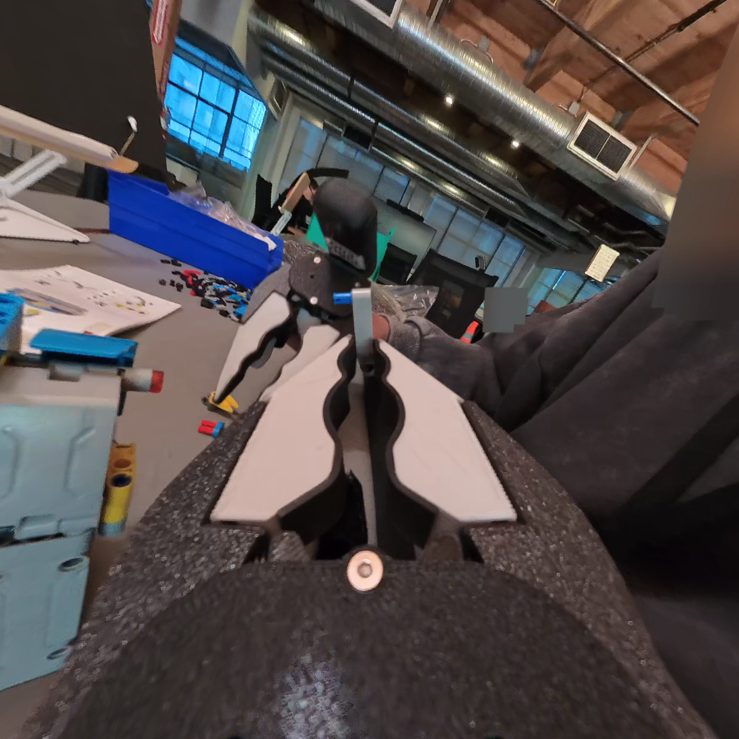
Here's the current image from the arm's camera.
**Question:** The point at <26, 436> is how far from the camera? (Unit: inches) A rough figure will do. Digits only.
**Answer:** 3

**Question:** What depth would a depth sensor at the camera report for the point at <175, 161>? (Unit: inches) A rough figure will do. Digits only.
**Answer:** 173

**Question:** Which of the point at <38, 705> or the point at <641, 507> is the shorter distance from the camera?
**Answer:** point at <38, 705>

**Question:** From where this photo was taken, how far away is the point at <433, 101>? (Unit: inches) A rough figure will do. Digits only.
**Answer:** 175

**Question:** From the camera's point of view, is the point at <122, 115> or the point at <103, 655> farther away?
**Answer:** point at <122, 115>

